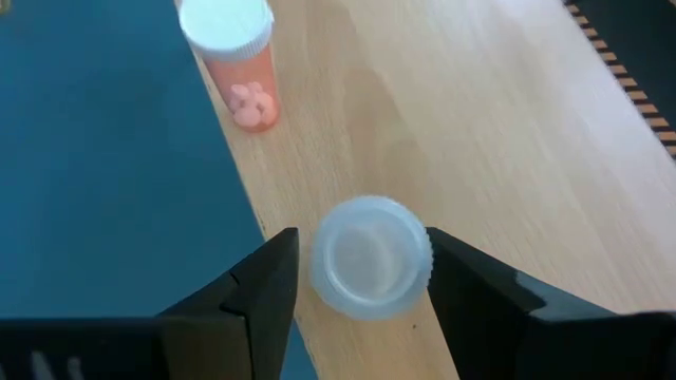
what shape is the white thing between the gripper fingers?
it looks round from above.
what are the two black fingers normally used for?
gripping and picking things up
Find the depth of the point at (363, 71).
Depth: 6.6 inches.
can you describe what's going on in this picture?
a black gripper has its two fingers on either side of a round white lid, seen from above a light wood surface. another container, orange and see-through with a white cap, is near the top with pinkish pieces inside. there's a flat blue area on the left and something dark in the top right corner.
